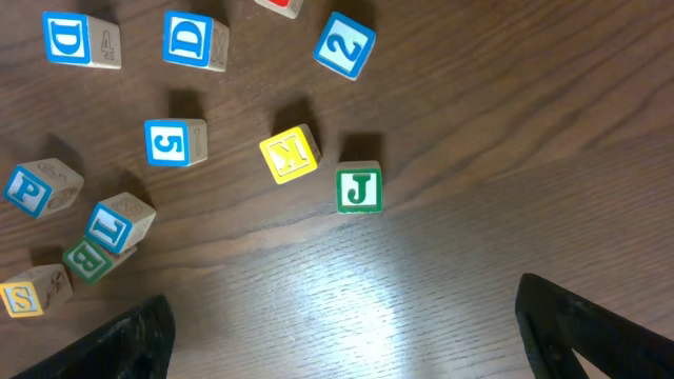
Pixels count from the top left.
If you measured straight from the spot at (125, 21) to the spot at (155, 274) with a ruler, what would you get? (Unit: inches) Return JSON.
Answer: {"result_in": 7.7}
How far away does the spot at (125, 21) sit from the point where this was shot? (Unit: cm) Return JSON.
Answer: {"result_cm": 23.9}
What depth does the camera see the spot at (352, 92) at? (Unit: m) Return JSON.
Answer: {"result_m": 0.239}
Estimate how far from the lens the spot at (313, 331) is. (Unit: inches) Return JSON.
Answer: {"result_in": 11.3}
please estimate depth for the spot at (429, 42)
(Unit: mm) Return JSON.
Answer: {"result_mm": 227}
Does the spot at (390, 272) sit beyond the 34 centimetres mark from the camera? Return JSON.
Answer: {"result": false}
